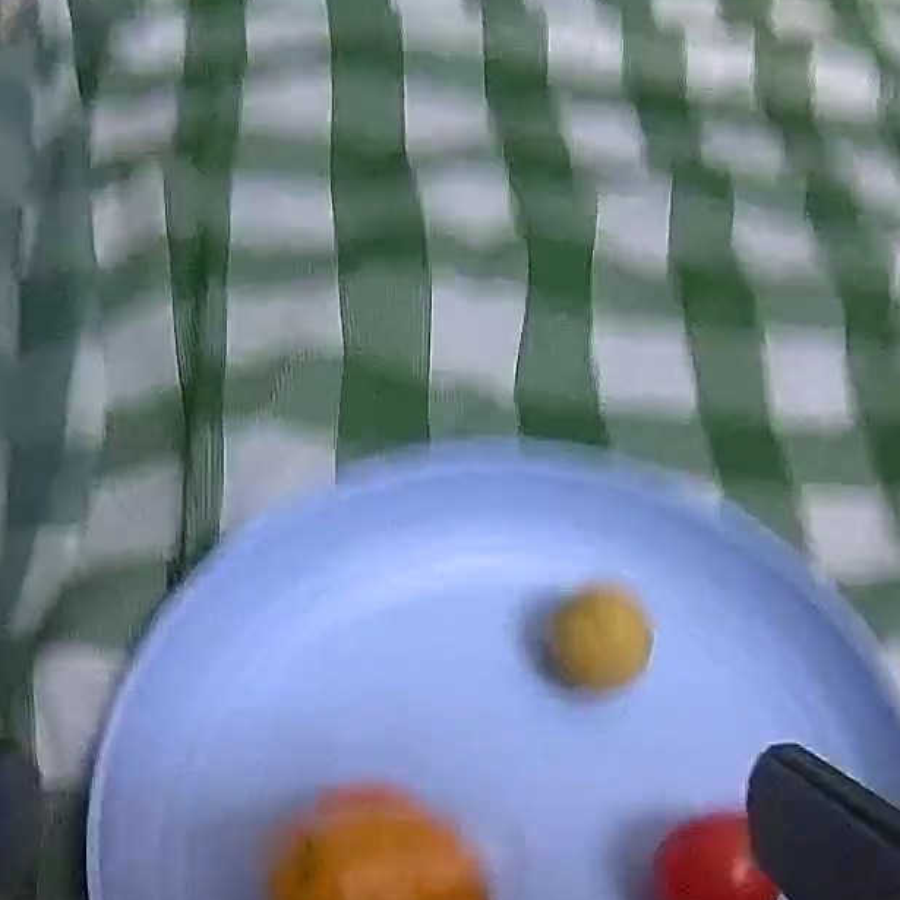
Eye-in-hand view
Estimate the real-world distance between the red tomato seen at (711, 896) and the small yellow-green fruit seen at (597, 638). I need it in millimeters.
66
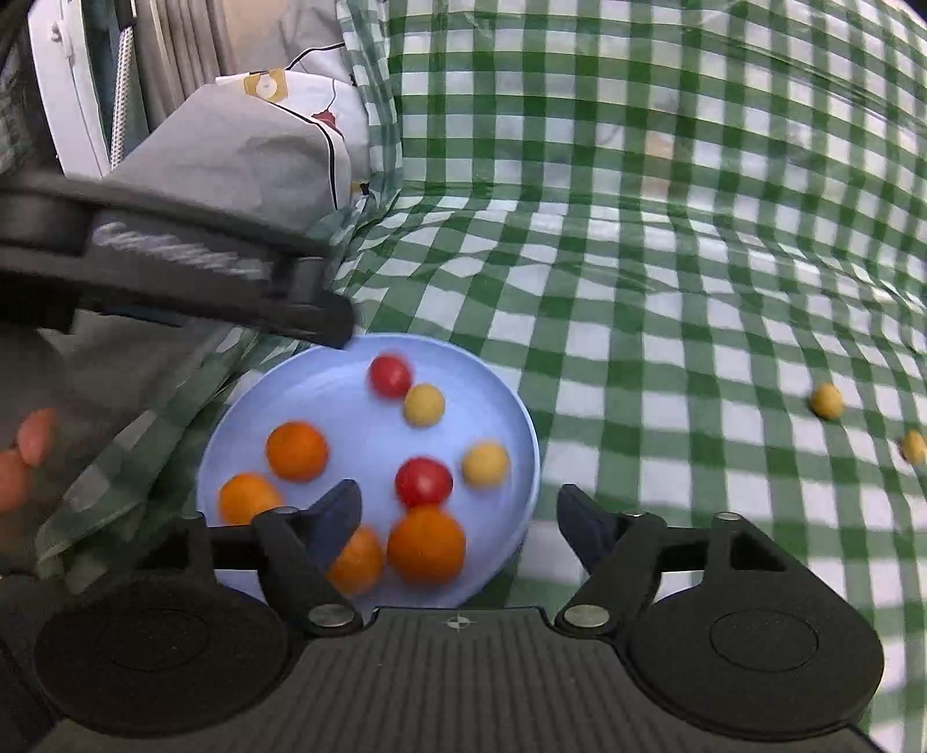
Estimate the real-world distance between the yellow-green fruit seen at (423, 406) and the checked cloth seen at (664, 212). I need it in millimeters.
381
